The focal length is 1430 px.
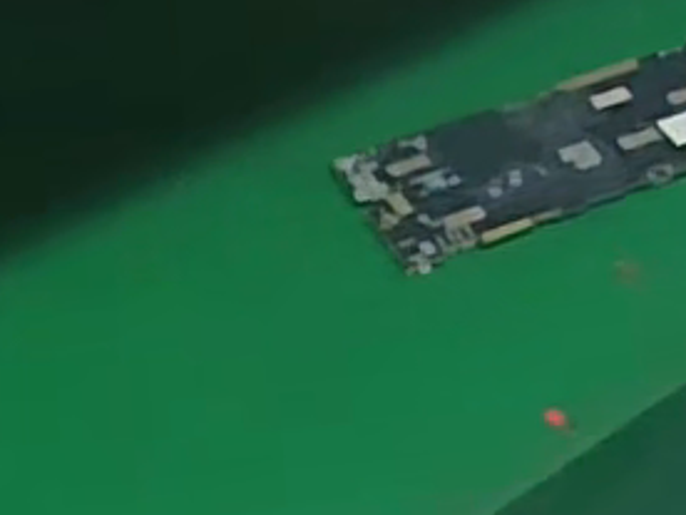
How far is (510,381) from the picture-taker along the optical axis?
0.327m

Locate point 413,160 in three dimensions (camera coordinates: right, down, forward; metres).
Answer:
(0.018, -0.025, 0.371)

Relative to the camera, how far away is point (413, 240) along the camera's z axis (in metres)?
0.351

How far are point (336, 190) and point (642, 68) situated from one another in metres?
0.098

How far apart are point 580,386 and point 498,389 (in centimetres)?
1.8

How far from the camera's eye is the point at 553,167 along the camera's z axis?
0.369 meters

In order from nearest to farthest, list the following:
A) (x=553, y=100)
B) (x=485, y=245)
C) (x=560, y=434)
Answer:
(x=560, y=434) → (x=485, y=245) → (x=553, y=100)

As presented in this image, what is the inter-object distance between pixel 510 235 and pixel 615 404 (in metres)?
0.058

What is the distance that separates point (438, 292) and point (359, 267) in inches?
0.80

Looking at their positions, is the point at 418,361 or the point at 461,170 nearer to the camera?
the point at 418,361

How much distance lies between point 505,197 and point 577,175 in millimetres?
20

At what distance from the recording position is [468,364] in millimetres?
330

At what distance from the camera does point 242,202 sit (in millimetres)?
362

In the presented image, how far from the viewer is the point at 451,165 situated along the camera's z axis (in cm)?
37.0

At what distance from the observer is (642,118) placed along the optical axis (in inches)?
15.03

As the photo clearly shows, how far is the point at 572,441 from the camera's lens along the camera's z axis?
30.8 centimetres

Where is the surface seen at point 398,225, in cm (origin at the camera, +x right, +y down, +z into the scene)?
(1.4, -0.8, 35.4)

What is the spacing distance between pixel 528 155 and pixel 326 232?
0.193ft

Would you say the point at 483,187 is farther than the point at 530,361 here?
Yes

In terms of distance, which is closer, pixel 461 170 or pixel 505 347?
pixel 505 347

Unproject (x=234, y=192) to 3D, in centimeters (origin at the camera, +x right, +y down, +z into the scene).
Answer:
(-2.8, -1.7, 36.5)

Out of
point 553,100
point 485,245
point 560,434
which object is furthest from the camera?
point 553,100

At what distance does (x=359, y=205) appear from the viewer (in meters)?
0.359
